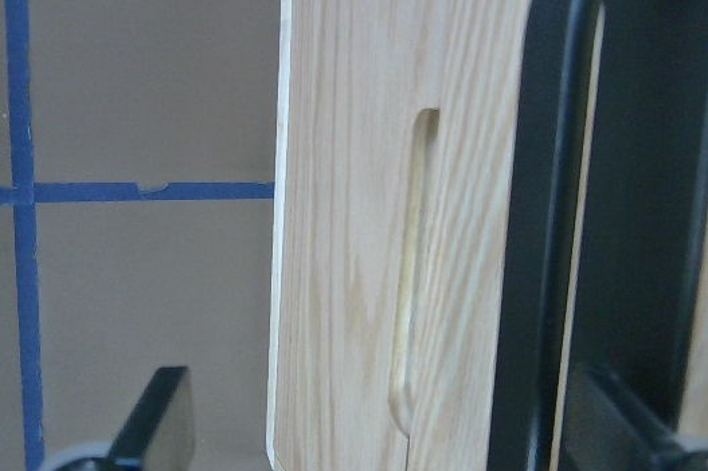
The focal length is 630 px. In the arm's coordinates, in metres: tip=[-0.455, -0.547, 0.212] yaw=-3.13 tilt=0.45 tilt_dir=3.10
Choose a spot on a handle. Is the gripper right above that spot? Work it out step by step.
Handle: pixel (538, 247)
Spot straight below the gripper: (192, 225)
Gap right in the picture: about 0.021 m
Gap up in the picture: about 0.040 m (measured parallel to the ground, though from here the point appears below the landing spot)
Picture right, in the arm's axes = (cos(yaw), sin(yaw)) = (cos(-3.13), sin(-3.13)) = (-1.000, -0.012)
Picture up, in the arm's axes = (-sin(yaw), cos(yaw)) = (0.012, -1.000)
Move = gap right * picture right + gap up * picture up = 0.021 * (-1.000, -0.012) + 0.040 * (0.012, -1.000) = (-0.021, -0.040) m
New position = tip + move = (-0.455, -0.547) + (-0.021, -0.040) = (-0.476, -0.587) m
Distance to move = sqrt((-0.021)^2 + (-0.040)^2) = 0.045 m
Lined up (within 0.02 m)? 0.045 >= 0.02, so no
